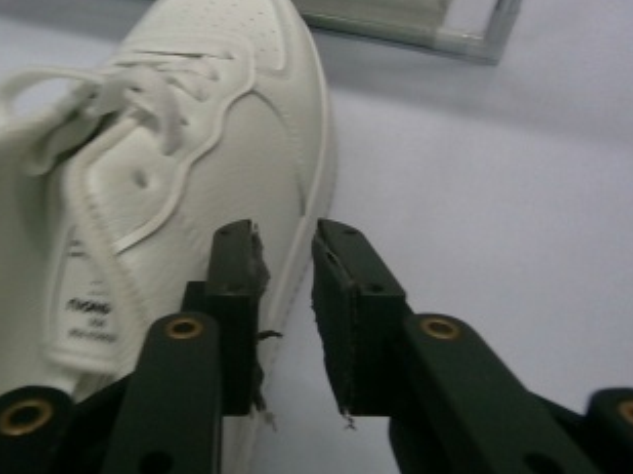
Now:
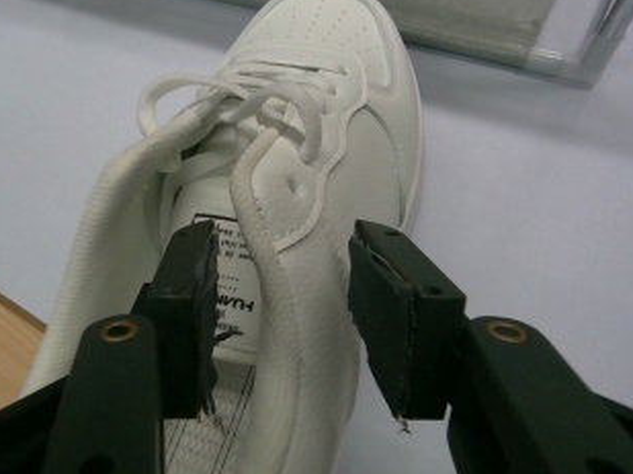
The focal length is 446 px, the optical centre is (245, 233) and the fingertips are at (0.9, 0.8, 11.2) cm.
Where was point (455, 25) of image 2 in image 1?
[364, 8]
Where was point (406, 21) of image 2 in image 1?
[316, 6]
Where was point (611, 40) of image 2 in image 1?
[508, 14]
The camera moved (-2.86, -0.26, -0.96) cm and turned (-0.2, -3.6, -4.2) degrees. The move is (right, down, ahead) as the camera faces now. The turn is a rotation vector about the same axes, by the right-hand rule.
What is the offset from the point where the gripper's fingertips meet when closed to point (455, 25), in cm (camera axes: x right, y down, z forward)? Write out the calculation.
In image 1: (364, 8)
Lens distortion: small
Corrected for the turn = (364, 8) rotated by (0.2, 3.6, 4.2) degrees = (412, 12)
Disparity in x = 412 - 455 = -43 px
Pixels from centre = 412 - 245 = 167 px
Depth = (focal length * move right - pixels from centre * move ahead) / disparity = (446 * (-2.86) - 167 * (-0.96)) / (-43) = (-1275.56 - (-160.32)) / (-43) = -1115.24 / (-43) = 25.9 cm
Right of the camera ≈ 12.4 cm
Down from the camera ≈ -12.2 cm
From the fingertips = (right, down, depth) - fingertips = (12.4, -12.2, 25.9) - (0.9, 0.8, 11.2) = (11.5, -13.0, 14.7) cm
If I closed now, would that point be between the fingertips? no
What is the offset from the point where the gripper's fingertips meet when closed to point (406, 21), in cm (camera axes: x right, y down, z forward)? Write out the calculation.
In image 1: (316, 6)
Lens distortion: small
Corrected for the turn = (316, 6) rotated by (0.2, 3.6, 4.2) degrees = (362, 8)
Disparity in x = 362 - 406 = -44 px
Pixels from centre = 362 - 245 = 117 px
Depth = (focal length * move right - pixels from centre * move ahead) / disparity = (446 * (-2.86) - 117 * (-0.96)) / (-44) = (-1275.56 - (-112.32)) / (-44) = -1163.24 / (-44) = 26.4 cm
Right of the camera = (x - centre x) * depth / focal length = (406 - 245) * 26.4 / 446 = 9.5 cm
Down from the camera = (y - centre y) * depth / focal length = (21 - 233) * 26.4 / 446 = -12.5 cm
From the fingertips = (right, down, depth) - fingertips = (9.5, -12.5, 26.4) - (0.9, 0.8, 11.2) = (8.6, -13.3, 15.2) cm
If I closed now, would that point be between the fingertips? no
